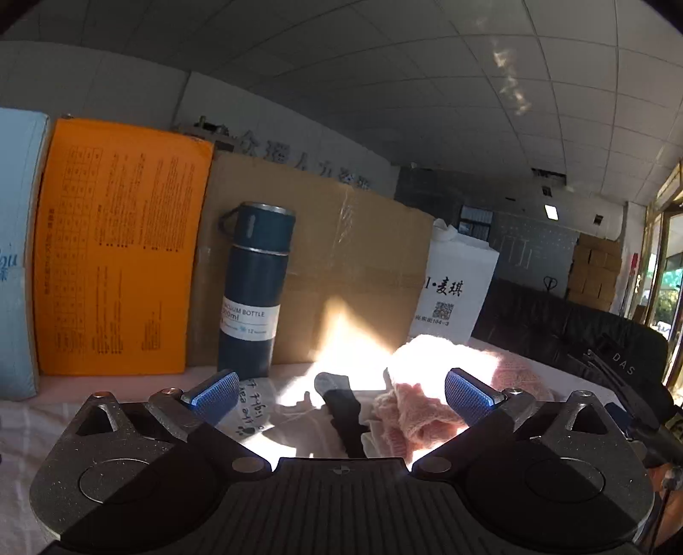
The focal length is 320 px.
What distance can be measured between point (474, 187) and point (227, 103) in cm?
447.8

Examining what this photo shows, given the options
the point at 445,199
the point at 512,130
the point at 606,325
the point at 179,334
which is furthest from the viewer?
the point at 445,199

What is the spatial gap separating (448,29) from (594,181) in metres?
3.10

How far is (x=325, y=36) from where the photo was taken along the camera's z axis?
2.04 meters

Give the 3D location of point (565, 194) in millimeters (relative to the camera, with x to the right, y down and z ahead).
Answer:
(3593, -1612, 4042)

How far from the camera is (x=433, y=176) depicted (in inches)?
223.48

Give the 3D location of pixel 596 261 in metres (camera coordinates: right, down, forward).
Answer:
(2.898, -0.378, 2.792)

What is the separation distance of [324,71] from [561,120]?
2422 millimetres

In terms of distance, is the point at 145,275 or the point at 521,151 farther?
the point at 521,151

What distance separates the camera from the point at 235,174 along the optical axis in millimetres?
341

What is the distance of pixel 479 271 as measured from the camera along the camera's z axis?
0.66m

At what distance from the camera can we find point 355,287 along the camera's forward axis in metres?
0.49

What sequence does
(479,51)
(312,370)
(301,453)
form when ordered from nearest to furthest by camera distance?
(301,453), (312,370), (479,51)

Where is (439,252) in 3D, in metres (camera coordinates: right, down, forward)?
(0.202, -0.088, 0.643)

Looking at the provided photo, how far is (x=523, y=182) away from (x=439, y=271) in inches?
196.98

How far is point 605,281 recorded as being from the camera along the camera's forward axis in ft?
8.88

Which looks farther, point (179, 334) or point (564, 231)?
point (564, 231)

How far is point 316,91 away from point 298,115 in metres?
0.85

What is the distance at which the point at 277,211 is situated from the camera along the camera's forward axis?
303 millimetres

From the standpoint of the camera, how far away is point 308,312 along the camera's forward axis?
1.473 feet

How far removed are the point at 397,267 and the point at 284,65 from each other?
10.600 ft

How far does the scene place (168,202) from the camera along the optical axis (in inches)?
11.53

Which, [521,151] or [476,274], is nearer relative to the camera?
[476,274]
